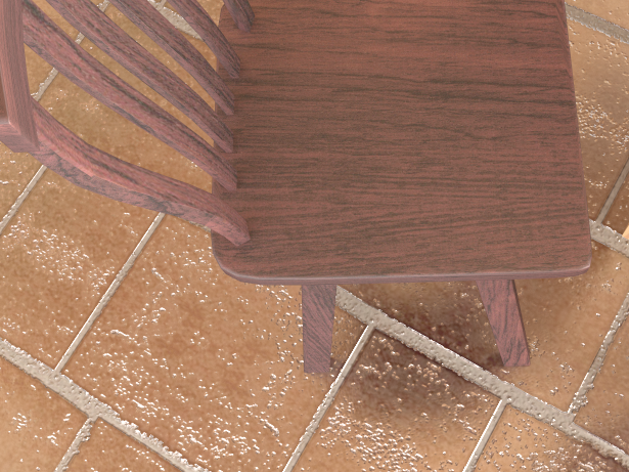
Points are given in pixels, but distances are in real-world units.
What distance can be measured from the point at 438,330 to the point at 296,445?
0.36 meters

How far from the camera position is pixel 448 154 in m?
1.03

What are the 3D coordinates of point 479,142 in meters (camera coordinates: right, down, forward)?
(0.19, -0.11, 1.03)

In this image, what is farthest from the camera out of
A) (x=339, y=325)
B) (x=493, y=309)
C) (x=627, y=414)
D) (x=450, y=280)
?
(x=339, y=325)

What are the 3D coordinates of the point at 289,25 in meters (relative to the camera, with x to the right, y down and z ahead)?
(-0.03, -0.26, 1.11)

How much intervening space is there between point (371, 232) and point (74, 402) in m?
1.09

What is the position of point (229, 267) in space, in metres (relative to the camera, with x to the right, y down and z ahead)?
(-0.09, 0.04, 1.03)

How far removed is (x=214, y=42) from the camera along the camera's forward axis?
102cm

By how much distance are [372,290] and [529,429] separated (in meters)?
0.41

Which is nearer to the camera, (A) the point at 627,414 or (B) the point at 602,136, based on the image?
(A) the point at 627,414

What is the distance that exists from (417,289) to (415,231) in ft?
2.84

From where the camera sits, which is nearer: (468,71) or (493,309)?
(468,71)

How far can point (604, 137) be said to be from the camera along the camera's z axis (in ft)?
6.24

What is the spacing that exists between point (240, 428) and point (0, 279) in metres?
0.62

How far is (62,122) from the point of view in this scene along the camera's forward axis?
2.08m

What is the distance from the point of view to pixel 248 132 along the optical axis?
1.07 meters

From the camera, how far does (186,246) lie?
1955 millimetres

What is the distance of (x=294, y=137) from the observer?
41.8 inches

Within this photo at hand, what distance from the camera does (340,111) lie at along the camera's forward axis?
1.06 m

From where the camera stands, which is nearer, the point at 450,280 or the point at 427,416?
the point at 450,280

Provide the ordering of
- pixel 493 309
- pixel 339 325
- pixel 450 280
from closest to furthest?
pixel 450 280 < pixel 493 309 < pixel 339 325

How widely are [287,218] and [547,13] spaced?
397 millimetres

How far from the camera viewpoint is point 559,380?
1.77 meters
